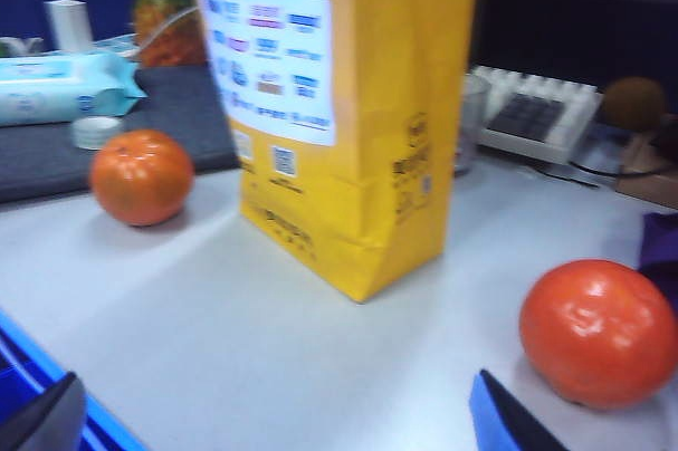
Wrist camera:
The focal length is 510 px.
[INFO] gripper aim correction toward the yellow paper bag at [336, 15]: 1.0 centimetres to the right, 1.8 centimetres up.
[INFO] the yellow paper bag at [336, 15] depth: 26.3 centimetres.
